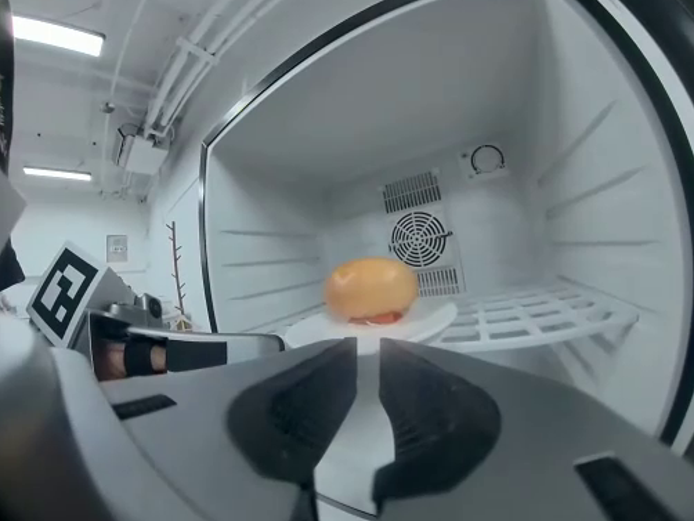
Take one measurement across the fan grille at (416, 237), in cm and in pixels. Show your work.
Actual size ≈ 8.4 cm
Edge pixels: (399, 220), (438, 259)
Size in pixels = √((438 − 399)² + (259 − 220)²) = 55 px
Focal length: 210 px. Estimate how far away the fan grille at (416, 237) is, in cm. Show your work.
Depth = focal length × actual size ÷ size in pixels = 210 × 8.4 ÷ 55 = 32.1 cm
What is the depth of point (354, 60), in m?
0.144
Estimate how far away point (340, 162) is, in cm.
31.2
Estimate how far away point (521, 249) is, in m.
0.247
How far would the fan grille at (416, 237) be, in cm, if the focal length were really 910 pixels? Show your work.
Depth = focal length × actual size ÷ size in pixels = 910 × 8.4 ÷ 55 = 139.0 cm
